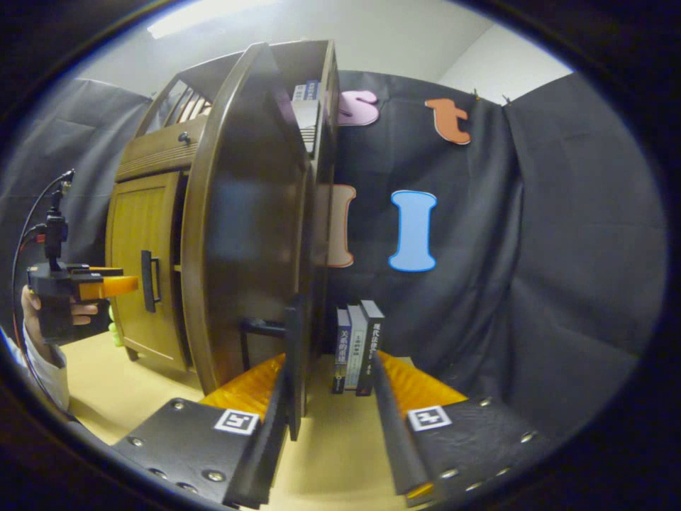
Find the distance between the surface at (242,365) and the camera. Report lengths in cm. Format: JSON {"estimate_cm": 11.1}
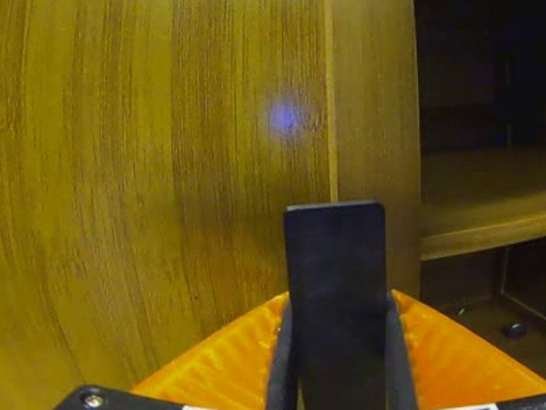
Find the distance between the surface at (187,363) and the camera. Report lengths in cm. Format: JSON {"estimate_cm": 10.8}
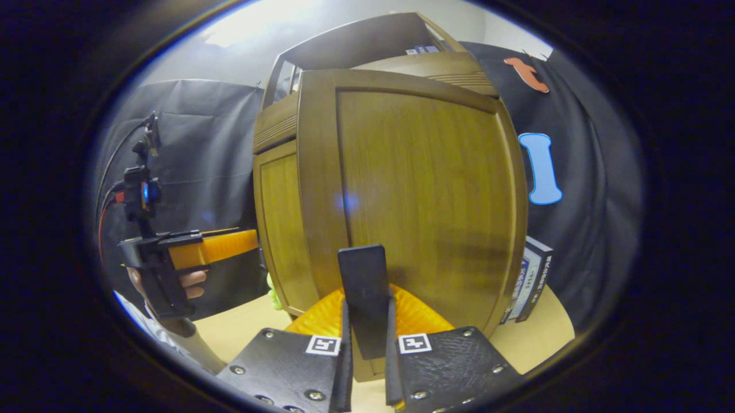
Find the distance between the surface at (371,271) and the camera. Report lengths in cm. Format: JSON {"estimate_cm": 11.5}
